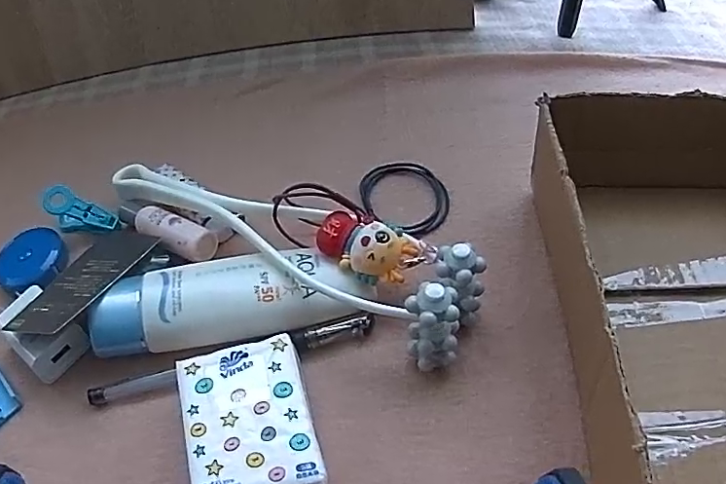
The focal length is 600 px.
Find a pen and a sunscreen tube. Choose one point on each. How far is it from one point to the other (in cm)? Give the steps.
Pen: at (131, 388), depth ~ 29.2 cm
Sunscreen tube: at (216, 304), depth ~ 28.8 cm
Difference in the image plane ~ 6.0 cm
Depth difference = 29.2 - 28.8 = 0.4 cm
Total distance = sqrt(difference in the image plane**2 + depth difference**2) = sqrt(6.0**2 + 0.4**2) = 6.0 cm
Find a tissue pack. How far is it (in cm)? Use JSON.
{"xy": [255, 435], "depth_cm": 23.9}
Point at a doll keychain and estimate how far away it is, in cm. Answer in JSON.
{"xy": [372, 245], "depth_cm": 28.0}
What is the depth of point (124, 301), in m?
0.294
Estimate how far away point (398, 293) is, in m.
0.295
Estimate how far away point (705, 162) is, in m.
0.287
